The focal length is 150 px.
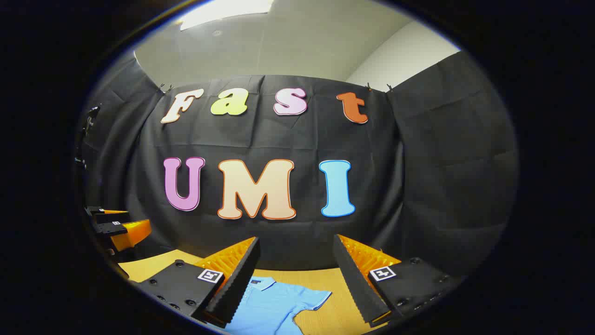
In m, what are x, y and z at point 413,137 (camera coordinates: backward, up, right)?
(-0.643, 0.222, 0.659)

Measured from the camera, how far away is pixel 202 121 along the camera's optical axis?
1.989 ft

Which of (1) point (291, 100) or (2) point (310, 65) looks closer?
(1) point (291, 100)

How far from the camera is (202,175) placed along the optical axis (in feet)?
1.83

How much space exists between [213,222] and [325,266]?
57.2cm

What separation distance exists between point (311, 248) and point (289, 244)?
10.3cm

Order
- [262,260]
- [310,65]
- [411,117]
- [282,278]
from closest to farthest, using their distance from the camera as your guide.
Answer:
[282,278], [262,260], [411,117], [310,65]

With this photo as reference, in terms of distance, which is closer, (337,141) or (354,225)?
(354,225)

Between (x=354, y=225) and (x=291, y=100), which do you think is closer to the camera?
(x=354, y=225)

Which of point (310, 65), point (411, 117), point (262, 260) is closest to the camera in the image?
point (262, 260)

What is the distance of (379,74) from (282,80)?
983mm

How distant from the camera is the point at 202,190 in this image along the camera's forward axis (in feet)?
1.80

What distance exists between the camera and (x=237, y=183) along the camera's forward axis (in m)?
0.58

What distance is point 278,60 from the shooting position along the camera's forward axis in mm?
1264

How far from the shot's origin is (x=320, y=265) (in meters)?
0.57

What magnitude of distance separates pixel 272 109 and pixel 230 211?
57.7 centimetres

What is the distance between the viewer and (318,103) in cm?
73.1

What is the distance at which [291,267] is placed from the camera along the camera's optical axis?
0.56m

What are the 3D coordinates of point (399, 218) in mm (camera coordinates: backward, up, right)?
(-636, -290, 551)

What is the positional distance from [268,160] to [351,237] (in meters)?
0.55

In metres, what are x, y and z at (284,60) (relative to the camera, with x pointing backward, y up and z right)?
(-1.288, 1.473, -0.157)

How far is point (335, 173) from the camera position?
0.65 m

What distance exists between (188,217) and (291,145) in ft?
2.06
